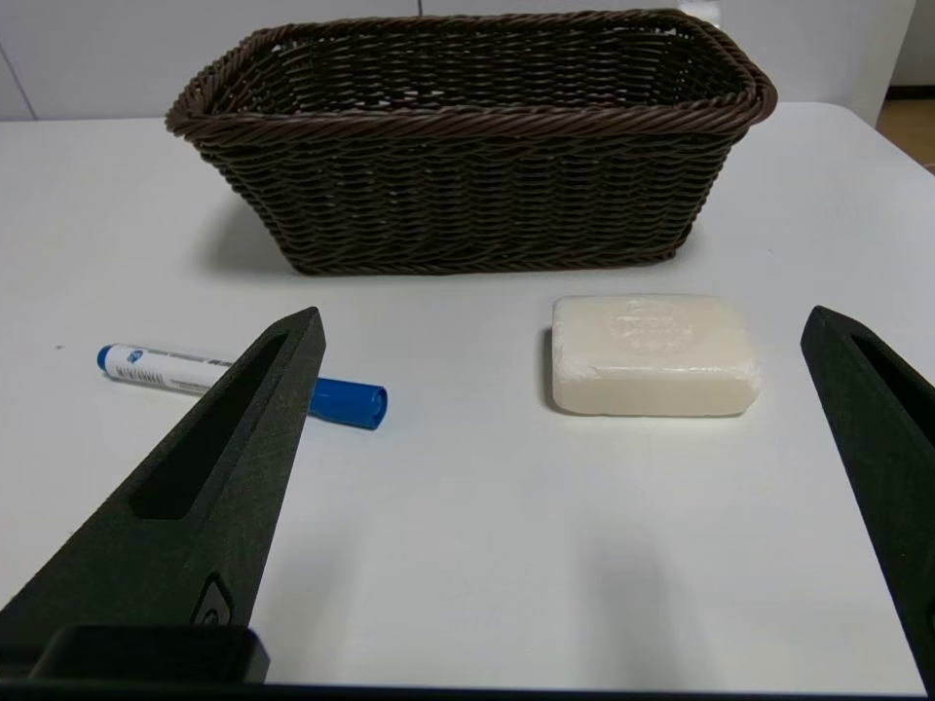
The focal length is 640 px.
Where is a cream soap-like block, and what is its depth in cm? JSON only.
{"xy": [654, 355], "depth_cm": 26.6}
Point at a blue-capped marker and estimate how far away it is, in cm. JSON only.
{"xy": [184, 372], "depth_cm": 29.0}
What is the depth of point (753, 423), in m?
0.273
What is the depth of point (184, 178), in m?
0.501
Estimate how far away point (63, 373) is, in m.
0.311
